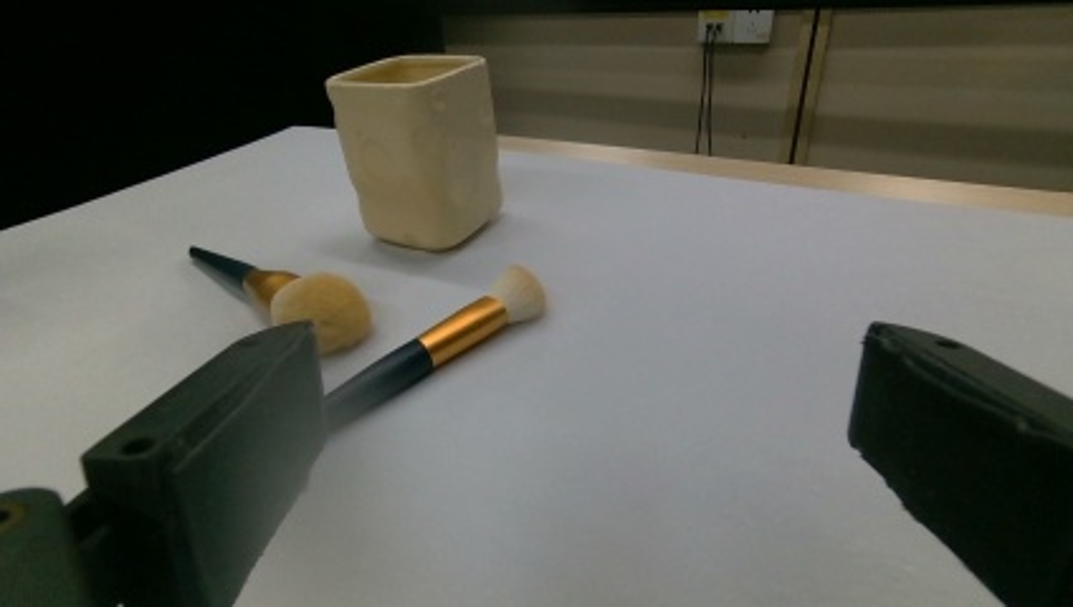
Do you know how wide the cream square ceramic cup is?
About 0.097 metres.
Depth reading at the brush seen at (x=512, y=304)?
About 0.280 metres.
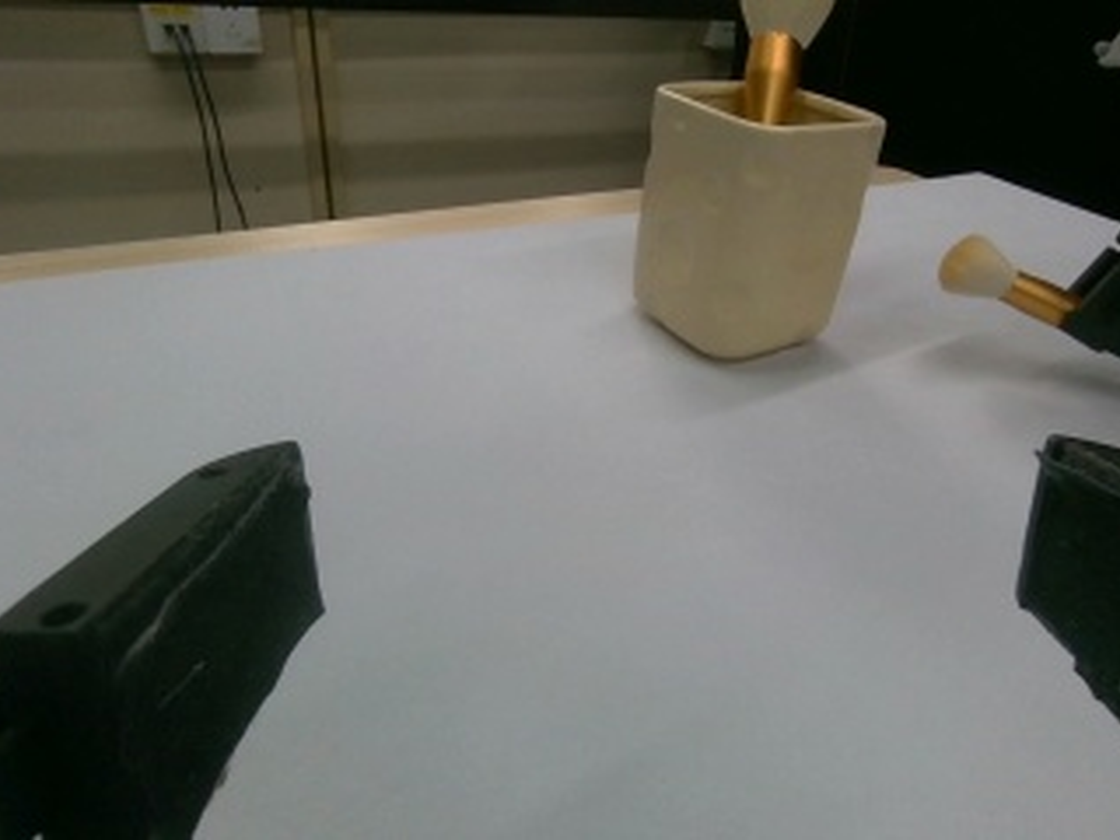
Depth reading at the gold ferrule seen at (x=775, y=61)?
About 0.341 metres.
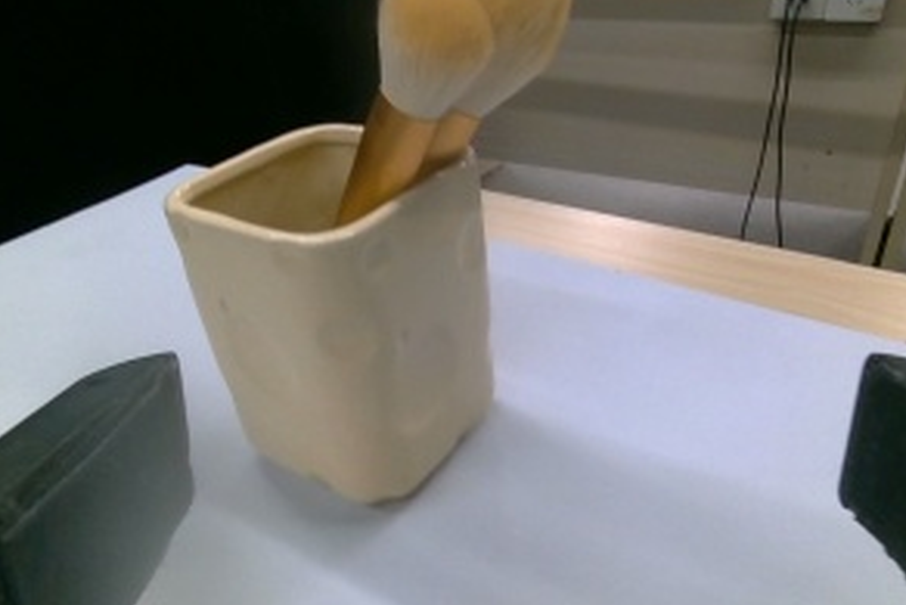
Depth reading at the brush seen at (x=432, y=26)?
About 0.168 metres.
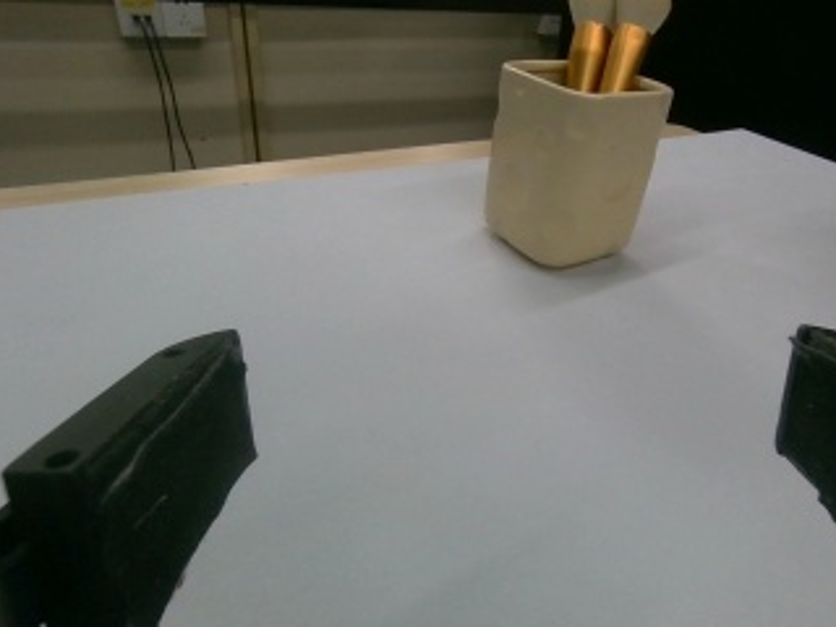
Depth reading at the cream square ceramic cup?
About 0.304 metres.
